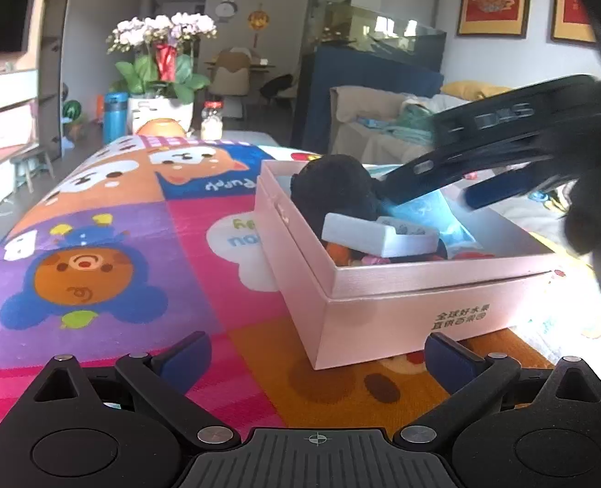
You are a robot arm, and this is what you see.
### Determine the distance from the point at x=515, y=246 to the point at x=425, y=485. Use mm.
268 millimeters

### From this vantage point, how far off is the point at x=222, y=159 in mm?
478 millimeters

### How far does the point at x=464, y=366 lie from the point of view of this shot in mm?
100 millimeters

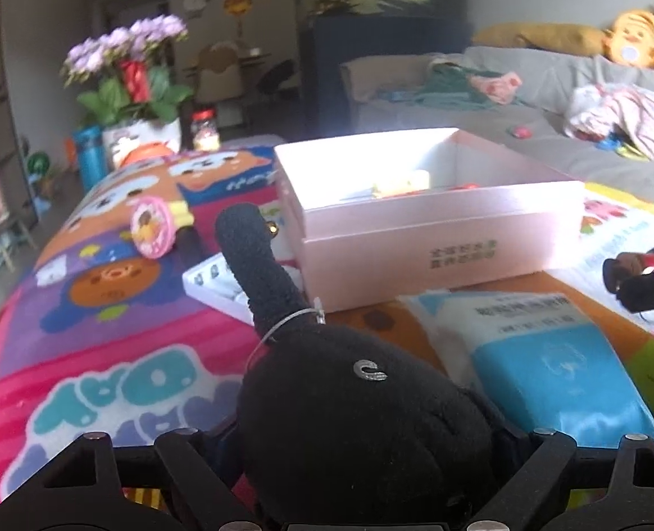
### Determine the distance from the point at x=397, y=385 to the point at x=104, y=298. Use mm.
276 millimeters

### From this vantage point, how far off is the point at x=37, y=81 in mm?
2712 millimeters

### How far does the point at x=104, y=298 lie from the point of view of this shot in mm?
301 millimeters

